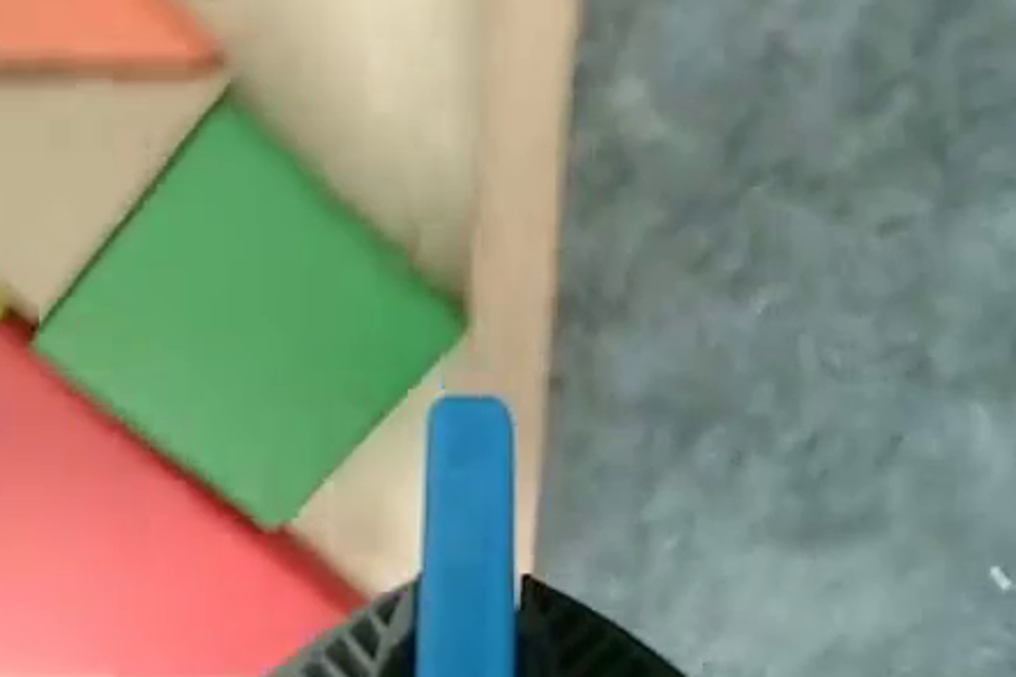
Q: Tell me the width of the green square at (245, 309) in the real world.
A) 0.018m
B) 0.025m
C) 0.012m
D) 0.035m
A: D) 0.035m
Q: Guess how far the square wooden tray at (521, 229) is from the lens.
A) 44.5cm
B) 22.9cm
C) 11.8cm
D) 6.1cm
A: C) 11.8cm
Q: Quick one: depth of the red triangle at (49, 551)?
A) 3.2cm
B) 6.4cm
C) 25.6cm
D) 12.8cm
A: D) 12.8cm
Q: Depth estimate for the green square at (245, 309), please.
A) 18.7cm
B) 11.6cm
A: B) 11.6cm
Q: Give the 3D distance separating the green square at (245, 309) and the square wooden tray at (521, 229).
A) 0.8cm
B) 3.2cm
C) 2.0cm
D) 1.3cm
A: B) 3.2cm
